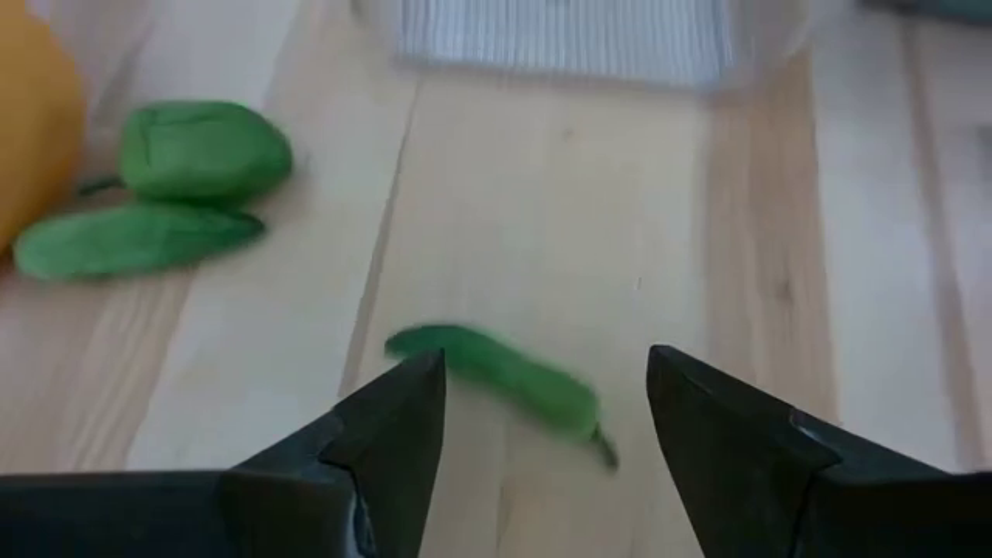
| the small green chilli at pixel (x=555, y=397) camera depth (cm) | 12.0 |
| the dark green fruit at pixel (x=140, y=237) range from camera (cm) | 12.1 |
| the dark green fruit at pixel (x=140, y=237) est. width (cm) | 1.7 |
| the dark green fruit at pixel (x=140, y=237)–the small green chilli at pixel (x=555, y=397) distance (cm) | 10.8 |
